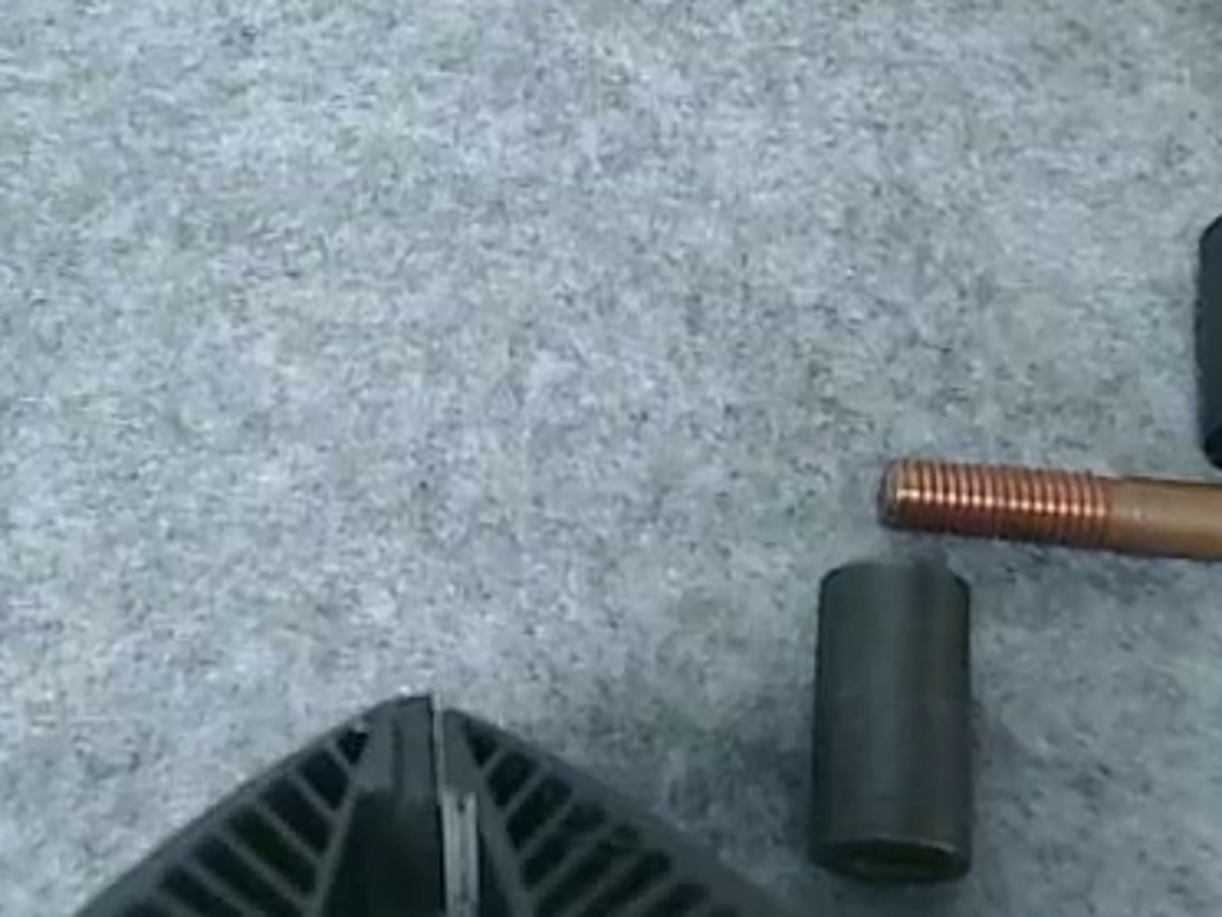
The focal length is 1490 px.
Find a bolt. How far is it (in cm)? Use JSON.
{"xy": [1194, 520], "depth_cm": 14.9}
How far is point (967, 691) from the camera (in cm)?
14.3
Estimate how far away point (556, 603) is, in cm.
14.9
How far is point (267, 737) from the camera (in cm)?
14.1
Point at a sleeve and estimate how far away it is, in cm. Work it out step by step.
Pixel: (891, 721)
Edges: (890, 883), (899, 561)
Size in pixels = √((899 − 890)² + (883 − 561)²) = 322 px
True size ≈ 3.0 cm
Depth = focal length × true size ÷ size in pixels = 1490 × 3.0 ÷ 322 = 13.9 cm
